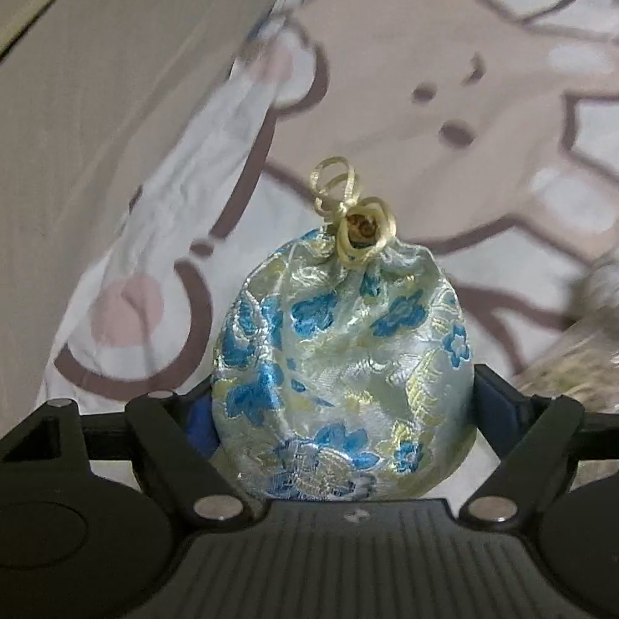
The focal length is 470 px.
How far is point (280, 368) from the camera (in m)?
0.112
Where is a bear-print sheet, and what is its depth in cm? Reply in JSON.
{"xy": [530, 123], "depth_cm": 32.7}
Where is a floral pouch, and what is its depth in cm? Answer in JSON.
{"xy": [344, 379], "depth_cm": 11.5}
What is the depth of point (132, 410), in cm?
8.9
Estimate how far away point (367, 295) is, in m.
0.126
